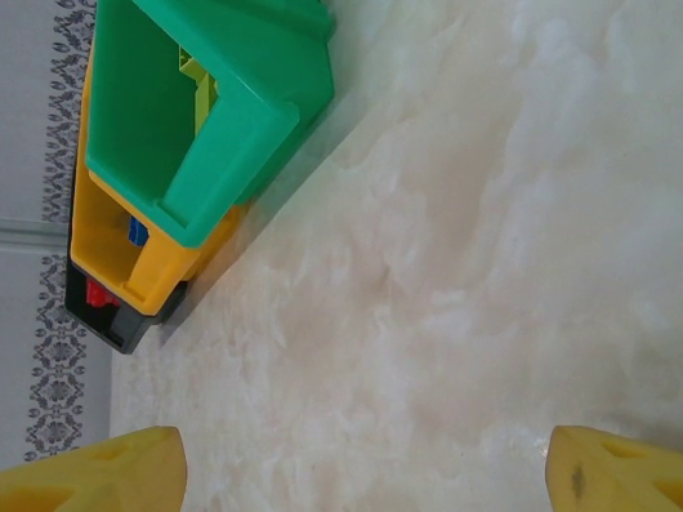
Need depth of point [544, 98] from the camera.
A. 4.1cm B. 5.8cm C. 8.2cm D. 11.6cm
D
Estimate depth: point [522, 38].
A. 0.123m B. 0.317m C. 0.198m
A
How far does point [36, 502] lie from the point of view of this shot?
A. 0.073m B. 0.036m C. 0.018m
A
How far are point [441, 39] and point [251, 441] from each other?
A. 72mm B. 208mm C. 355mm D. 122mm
B
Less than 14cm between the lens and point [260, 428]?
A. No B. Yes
A
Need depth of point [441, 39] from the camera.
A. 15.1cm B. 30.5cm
A
